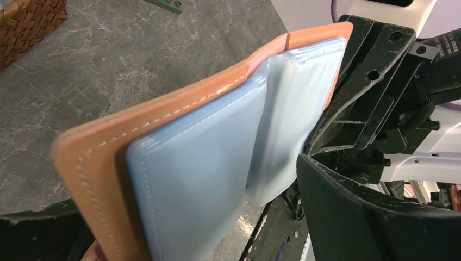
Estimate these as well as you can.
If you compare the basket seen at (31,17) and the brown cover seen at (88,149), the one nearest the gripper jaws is the brown cover.
